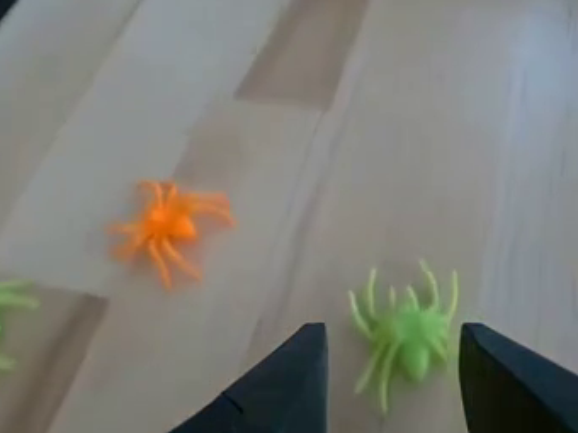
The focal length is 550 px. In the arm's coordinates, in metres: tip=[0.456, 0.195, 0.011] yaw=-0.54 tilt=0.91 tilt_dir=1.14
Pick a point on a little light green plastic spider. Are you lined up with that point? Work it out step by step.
Little light green plastic spider: pixel (402, 335)
Spot straight below the gripper: (406, 369)
Offset right in the picture: about 0.000 m
Offset up in the picture: about 0.008 m
Picture right, in the arm's axes = (cos(yaw), sin(yaw)) = (cos(-0.54), sin(-0.54)) = (0.858, -0.514)
Picture up, in the arm's axes = (-sin(yaw), cos(yaw)) = (0.514, 0.858)
Move = offset right * picture right + offset up * picture up = 0.000 * (0.858, -0.514) + 0.008 * (0.514, 0.858) = (0.004, 0.007) m
New position = tip + move = (0.456, 0.195) + (0.004, 0.007) = (0.460, 0.202) m
Distance to move = sqrt(0.004^2 + 0.007^2) = 0.008 m
Lined up (within 0.02 m)? 0.008 < 0.02, so yes
